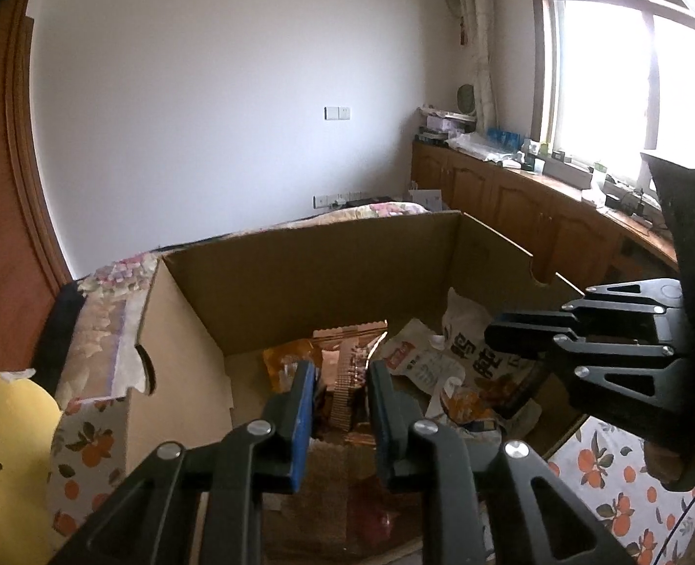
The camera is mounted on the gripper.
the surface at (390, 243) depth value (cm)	29
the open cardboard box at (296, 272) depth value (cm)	27
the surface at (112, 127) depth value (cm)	113
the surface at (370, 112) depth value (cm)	177
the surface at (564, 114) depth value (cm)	129
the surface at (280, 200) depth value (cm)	187
